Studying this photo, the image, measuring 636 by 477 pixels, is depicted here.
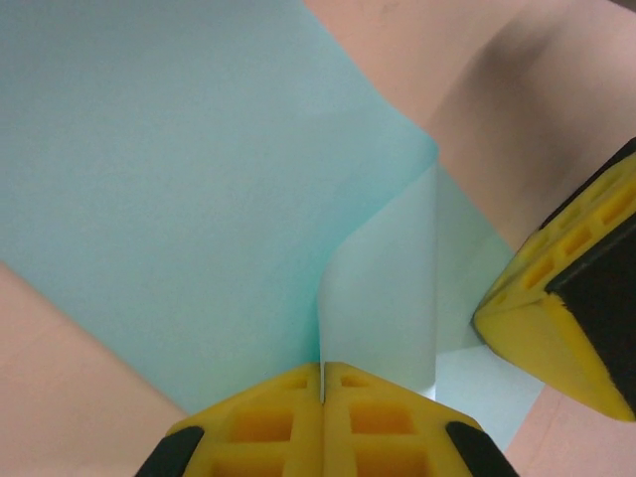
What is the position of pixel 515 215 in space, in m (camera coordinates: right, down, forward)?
(0.066, -0.008, 0.131)

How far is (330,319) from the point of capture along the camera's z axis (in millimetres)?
103

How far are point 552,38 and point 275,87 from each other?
4.27 inches

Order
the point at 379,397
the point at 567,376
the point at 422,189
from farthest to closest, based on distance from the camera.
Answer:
the point at 422,189 > the point at 567,376 > the point at 379,397

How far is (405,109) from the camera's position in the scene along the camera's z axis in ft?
0.390

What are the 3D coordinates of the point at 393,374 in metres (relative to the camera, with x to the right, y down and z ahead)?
(0.020, 0.037, 0.105)

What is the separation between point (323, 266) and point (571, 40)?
0.427 ft

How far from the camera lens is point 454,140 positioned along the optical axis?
0.124 m

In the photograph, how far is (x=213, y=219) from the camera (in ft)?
0.322

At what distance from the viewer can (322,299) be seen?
104mm

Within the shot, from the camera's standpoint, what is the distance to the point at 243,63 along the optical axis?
0.338 ft

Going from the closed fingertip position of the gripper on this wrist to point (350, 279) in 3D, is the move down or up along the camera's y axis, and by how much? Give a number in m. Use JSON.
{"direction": "up", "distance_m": 0.024}

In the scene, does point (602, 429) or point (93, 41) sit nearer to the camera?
point (93, 41)

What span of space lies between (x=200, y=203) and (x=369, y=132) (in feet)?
0.172

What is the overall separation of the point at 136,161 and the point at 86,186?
0.040ft

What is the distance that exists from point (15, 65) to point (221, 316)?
73 millimetres

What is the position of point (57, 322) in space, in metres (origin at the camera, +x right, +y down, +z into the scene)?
(-0.058, 0.019, 0.086)

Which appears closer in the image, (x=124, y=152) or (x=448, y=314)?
(x=124, y=152)

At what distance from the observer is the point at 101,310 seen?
0.291ft

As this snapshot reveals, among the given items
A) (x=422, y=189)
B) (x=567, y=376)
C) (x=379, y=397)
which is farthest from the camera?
(x=422, y=189)

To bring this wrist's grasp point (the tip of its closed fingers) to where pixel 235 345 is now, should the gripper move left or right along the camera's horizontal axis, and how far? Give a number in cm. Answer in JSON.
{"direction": "left", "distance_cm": 2.3}

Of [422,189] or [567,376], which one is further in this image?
[422,189]

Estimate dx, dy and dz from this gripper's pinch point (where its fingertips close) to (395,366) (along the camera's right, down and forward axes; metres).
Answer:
(0.019, 0.000, 0.012)

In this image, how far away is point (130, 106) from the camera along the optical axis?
93mm

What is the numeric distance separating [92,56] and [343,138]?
0.065 meters

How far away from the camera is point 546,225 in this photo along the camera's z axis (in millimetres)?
130

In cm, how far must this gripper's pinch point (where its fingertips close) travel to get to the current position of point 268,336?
1.9
